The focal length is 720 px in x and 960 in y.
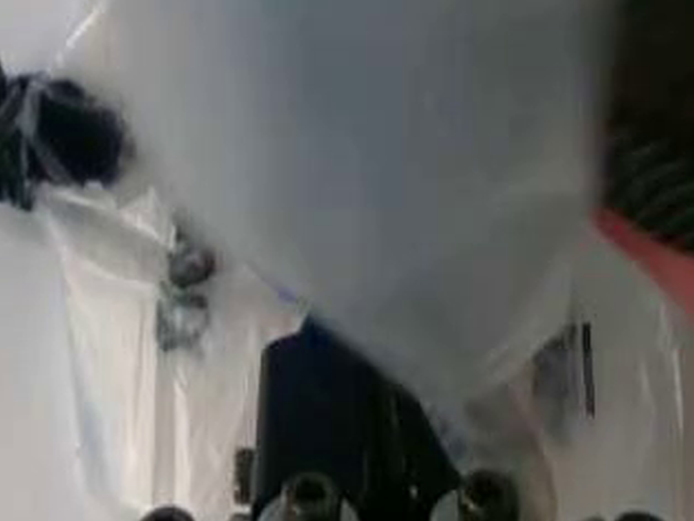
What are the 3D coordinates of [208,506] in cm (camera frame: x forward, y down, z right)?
(35.1, 9.3, -6.9)

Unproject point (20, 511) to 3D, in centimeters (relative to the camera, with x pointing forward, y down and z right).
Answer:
(36.1, 9.9, -17.2)

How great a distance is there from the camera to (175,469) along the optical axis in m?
0.351

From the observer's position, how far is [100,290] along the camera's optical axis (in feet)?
1.206

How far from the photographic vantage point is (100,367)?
0.367 metres

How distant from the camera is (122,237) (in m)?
0.369

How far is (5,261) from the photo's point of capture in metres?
0.384

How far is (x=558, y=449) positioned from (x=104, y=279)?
0.243 meters

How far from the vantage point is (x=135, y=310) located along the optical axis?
14.28 inches

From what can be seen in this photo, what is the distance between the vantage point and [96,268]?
36.8 cm

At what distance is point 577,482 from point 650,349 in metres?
0.067

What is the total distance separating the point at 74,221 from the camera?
37.1cm

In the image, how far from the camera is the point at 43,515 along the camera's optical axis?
0.362 metres

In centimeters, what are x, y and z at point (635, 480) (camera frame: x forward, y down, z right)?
(37.2, 8.4, 14.6)
